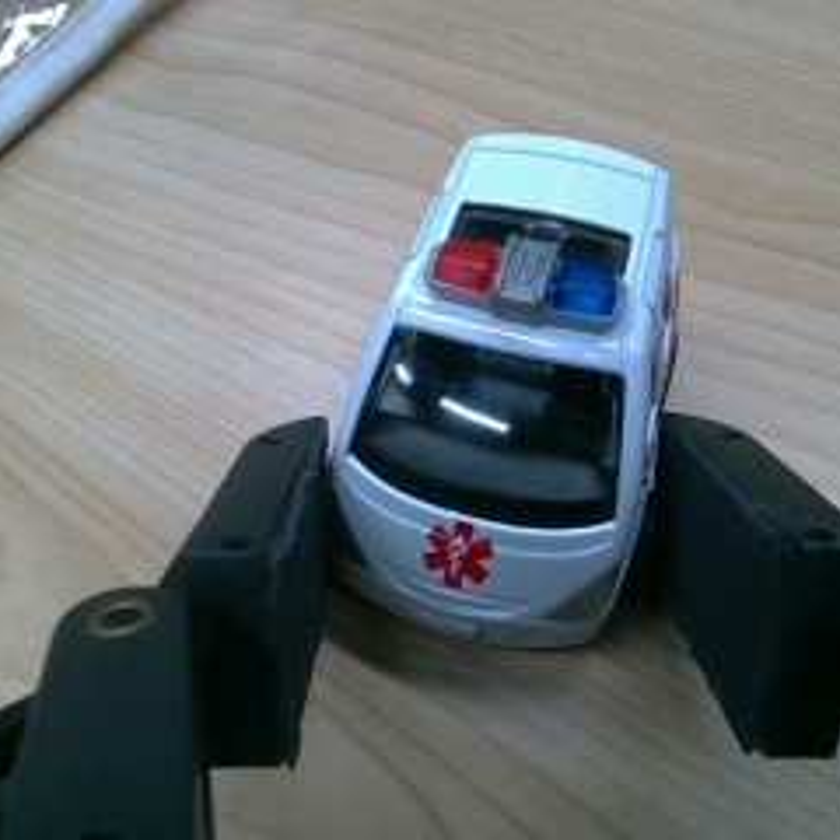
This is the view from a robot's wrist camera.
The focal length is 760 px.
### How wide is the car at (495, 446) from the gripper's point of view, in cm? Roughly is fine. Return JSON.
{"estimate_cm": 3}

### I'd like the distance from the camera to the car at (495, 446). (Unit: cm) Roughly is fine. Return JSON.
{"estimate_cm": 8}

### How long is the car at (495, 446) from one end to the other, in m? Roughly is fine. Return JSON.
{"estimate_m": 0.06}

